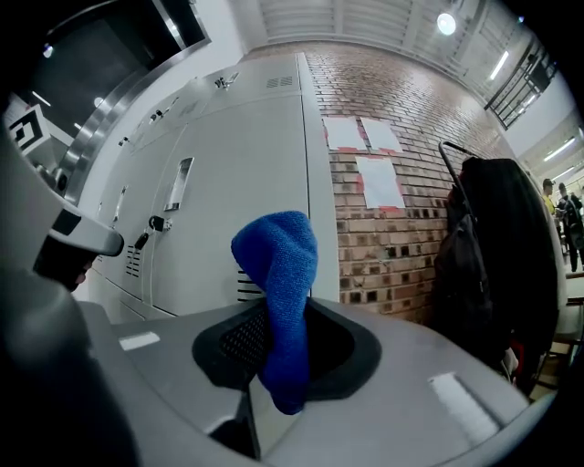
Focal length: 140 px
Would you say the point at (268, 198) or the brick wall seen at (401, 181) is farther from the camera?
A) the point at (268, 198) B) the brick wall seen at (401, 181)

B

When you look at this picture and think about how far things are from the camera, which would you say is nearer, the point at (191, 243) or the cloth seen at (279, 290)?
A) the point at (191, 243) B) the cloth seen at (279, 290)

B

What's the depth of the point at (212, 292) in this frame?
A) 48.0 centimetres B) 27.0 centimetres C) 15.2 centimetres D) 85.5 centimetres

C

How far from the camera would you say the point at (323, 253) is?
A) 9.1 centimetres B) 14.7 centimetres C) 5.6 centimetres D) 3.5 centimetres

B

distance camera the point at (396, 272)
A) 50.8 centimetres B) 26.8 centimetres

A

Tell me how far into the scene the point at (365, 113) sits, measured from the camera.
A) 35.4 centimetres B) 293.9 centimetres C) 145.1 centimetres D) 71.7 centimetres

D

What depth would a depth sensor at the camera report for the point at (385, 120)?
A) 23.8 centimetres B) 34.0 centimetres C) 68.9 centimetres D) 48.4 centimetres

C

